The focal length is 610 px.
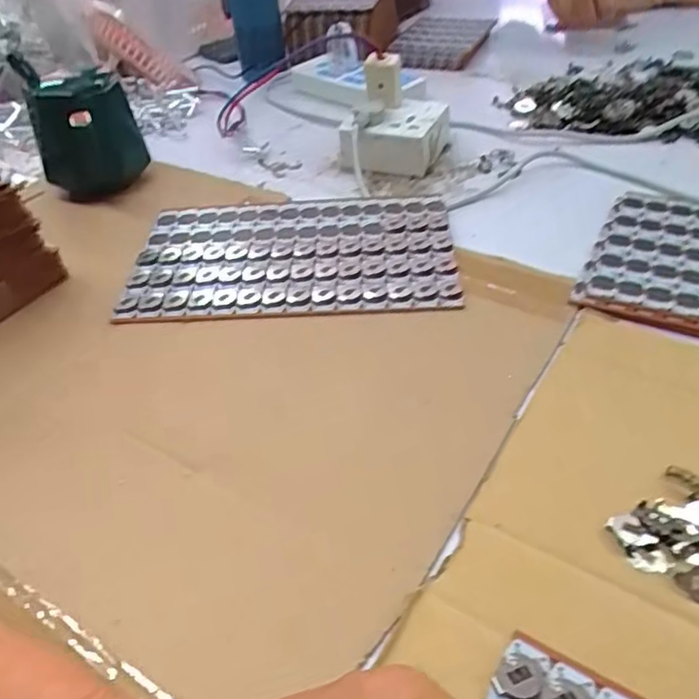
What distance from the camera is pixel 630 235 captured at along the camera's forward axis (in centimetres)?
47.6

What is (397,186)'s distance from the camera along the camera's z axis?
58.8 cm

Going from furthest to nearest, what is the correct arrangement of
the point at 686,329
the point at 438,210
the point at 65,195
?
the point at 65,195, the point at 438,210, the point at 686,329

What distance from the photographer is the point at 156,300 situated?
45.3cm

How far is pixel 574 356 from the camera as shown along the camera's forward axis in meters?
0.38

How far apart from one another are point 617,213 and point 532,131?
185 millimetres

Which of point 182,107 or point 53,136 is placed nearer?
point 53,136

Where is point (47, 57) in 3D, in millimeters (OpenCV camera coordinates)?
(-365, -353, 740)

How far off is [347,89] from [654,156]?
0.37 metres

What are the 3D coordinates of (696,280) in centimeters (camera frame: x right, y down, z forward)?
(24.1, -4.8, 42.5)

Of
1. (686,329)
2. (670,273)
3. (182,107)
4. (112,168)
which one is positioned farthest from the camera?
(182,107)

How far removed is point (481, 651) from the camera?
10.27 inches

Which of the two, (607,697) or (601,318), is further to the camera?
(601,318)

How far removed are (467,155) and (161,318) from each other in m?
0.35

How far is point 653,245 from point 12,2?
2.702 ft

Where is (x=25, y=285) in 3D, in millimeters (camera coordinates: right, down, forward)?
(-239, -47, 452)

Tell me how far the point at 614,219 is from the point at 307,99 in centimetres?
46.2

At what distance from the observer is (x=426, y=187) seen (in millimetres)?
579

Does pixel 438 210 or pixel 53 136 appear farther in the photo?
pixel 53 136

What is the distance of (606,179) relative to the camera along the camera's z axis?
0.58 metres

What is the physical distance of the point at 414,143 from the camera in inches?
22.94

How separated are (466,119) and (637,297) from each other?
0.34m

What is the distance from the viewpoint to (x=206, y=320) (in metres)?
0.44
